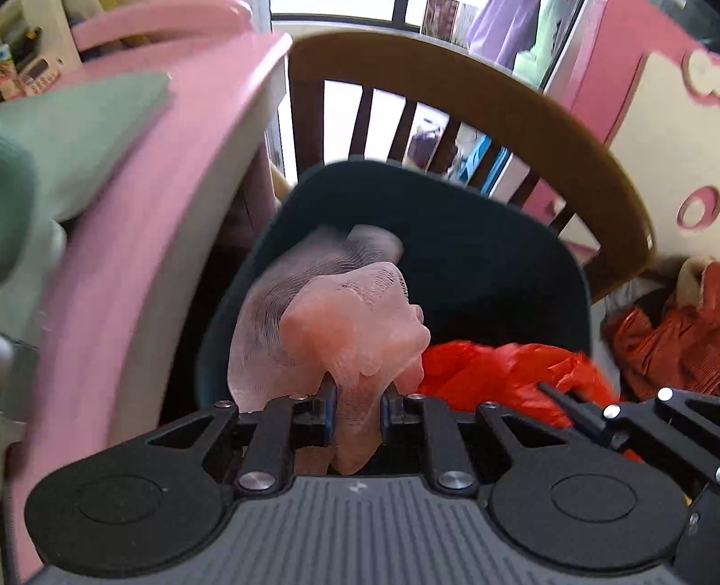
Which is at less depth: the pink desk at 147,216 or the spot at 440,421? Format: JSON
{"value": "spot at 440,421"}
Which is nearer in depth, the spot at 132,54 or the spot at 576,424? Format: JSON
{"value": "spot at 576,424"}
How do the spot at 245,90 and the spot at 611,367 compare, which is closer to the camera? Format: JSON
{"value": "spot at 245,90"}
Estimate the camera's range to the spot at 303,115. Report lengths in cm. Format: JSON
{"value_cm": 38.4}
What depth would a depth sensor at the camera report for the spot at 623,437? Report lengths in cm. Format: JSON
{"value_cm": 9.4}
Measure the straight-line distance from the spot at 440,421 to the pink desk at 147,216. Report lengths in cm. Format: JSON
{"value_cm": 21.3}
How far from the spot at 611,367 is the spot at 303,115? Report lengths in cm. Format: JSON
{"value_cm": 60.5}
